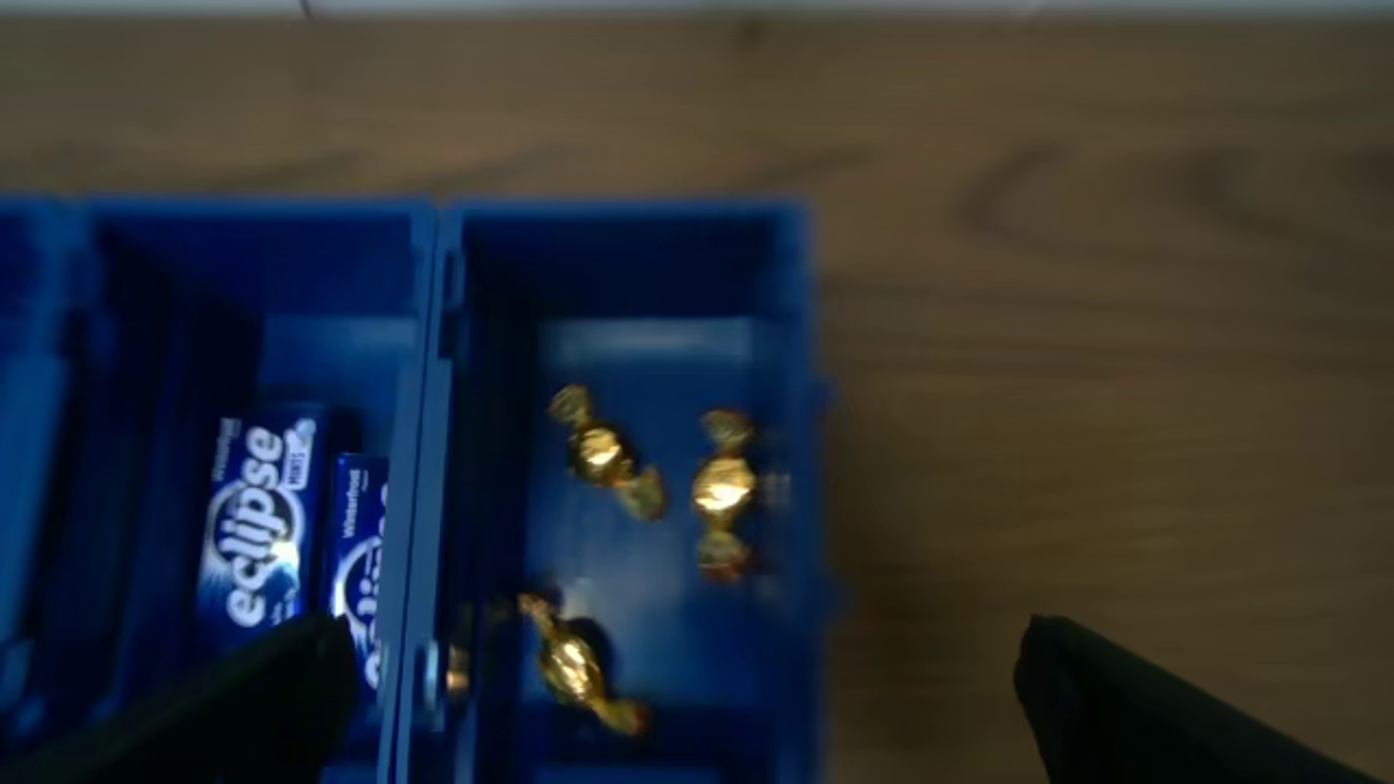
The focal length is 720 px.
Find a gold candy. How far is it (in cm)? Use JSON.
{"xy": [597, 445], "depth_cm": 24.9}
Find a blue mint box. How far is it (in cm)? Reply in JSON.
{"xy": [356, 530], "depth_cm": 21.9}
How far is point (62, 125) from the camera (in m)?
0.29
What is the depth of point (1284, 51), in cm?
30.6
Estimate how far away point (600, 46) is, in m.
0.30
